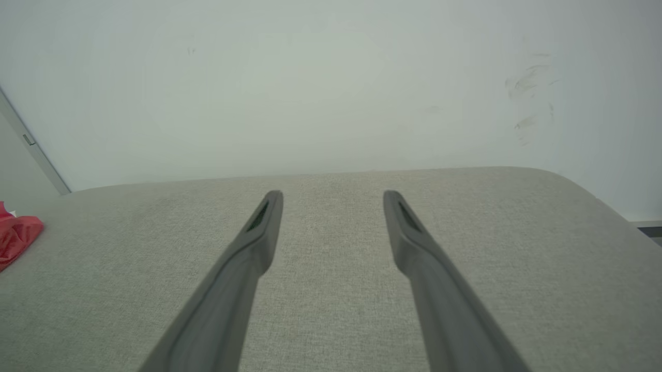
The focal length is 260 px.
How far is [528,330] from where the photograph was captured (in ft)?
0.66

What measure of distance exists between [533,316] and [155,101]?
2.721 feet

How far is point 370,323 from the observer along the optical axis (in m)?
0.22

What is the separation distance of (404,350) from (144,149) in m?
0.82

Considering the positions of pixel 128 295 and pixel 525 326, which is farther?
pixel 128 295

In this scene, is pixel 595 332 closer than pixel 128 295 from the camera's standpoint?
Yes

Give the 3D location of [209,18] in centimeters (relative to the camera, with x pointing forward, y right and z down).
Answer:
(53.7, -26.1, -35.8)

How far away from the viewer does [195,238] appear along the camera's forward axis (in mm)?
341

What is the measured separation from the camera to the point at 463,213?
13.18 inches

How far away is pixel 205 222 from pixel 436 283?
375mm

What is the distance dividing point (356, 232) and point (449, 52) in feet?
1.47

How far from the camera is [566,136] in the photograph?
57.0cm

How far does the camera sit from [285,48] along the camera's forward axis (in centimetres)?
55.0

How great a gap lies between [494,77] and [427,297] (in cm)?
62.6

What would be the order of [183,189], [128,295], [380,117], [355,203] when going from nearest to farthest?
[128,295], [355,203], [183,189], [380,117]

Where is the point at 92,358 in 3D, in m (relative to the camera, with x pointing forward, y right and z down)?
(0.217, -0.220, 0.164)

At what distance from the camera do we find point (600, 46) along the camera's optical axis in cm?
47.8

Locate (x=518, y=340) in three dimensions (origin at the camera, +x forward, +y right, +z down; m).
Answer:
(0.196, 0.154, 0.129)

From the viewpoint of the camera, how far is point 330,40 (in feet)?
1.75

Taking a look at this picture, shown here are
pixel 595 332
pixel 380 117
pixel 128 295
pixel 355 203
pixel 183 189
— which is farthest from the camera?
pixel 380 117

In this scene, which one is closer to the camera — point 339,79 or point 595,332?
point 595,332

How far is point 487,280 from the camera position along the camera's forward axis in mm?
243

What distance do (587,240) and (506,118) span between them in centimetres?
38.0
